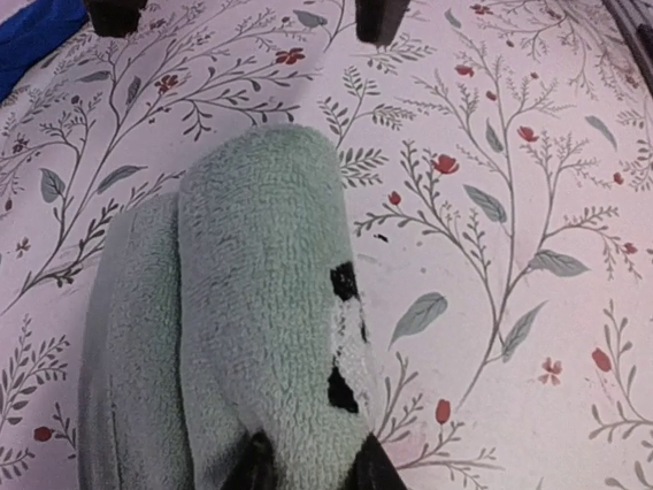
<question>Camera distance of the spot at (245,420), in centimetres? Round it. Just the number.</question>
<answer>8</answer>
<question>Camera distance of the spot at (598,400), in centimetres? Round it. Just the number.</question>
<answer>12</answer>
<question>Camera distance of the spot at (494,339), in centimetres? Round it. Just the number.</question>
<answer>13</answer>
<question>Camera distance of the spot at (421,120), in centimetres? Round it. Just the number.</question>
<answer>19</answer>
<question>Camera distance of the spot at (611,372), in centimetres? Round it. Just the number.</question>
<answer>12</answer>
